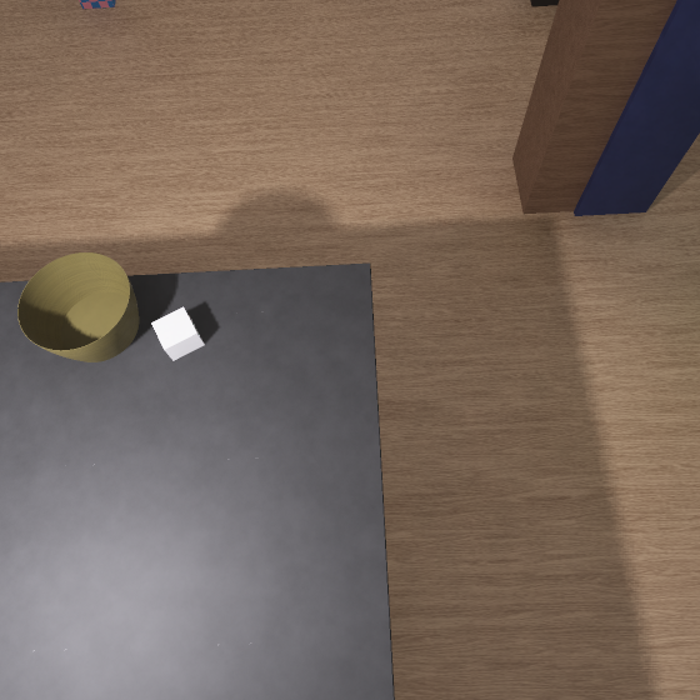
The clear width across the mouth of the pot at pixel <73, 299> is 20.8 centimetres.
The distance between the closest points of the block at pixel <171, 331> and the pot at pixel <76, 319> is 3.4 centimetres.
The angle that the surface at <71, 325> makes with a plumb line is 90°.
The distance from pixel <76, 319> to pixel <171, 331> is 23.6 centimetres.
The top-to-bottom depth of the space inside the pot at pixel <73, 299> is 10.9 centimetres.
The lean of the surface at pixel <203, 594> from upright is 90°.
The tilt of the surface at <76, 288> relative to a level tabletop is 74°.
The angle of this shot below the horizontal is 65°.
